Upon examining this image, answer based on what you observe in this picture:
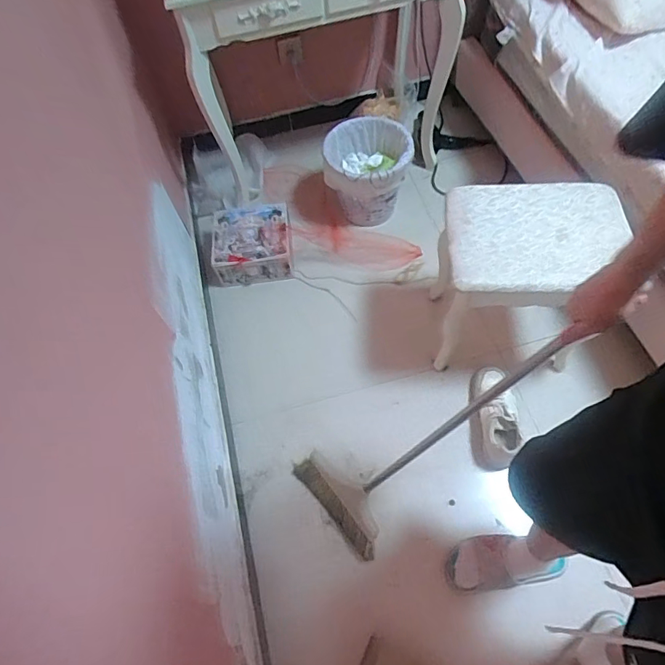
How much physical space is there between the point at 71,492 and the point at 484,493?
1086mm

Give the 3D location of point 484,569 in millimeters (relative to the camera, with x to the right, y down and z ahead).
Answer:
(351, 547, 1060)

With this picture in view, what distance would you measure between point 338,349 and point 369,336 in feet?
0.361

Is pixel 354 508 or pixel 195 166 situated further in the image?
pixel 195 166

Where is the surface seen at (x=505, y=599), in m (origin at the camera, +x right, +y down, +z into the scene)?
(0.393, 0.605, 1.039)

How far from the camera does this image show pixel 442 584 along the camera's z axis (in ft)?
3.474

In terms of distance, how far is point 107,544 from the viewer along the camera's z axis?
1321 mm

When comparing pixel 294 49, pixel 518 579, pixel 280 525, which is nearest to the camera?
pixel 518 579

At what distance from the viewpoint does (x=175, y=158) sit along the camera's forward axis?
5.339 feet

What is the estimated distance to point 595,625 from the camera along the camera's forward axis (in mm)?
986

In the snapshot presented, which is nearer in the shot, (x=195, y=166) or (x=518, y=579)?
(x=518, y=579)

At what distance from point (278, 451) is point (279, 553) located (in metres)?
0.253

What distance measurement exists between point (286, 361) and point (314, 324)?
0.150m

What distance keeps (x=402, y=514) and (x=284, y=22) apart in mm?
1276

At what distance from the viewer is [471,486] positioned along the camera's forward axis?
118.2 cm

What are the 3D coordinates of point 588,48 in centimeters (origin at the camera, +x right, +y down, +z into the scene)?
(68.6, -76.0, 122.7)

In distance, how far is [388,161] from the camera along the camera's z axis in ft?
5.036

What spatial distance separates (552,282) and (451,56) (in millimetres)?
888

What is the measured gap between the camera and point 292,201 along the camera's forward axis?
182.8 centimetres

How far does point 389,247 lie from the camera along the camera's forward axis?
1.516m

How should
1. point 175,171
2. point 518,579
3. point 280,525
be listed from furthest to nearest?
1. point 175,171
2. point 280,525
3. point 518,579

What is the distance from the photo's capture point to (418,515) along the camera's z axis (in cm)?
114.7
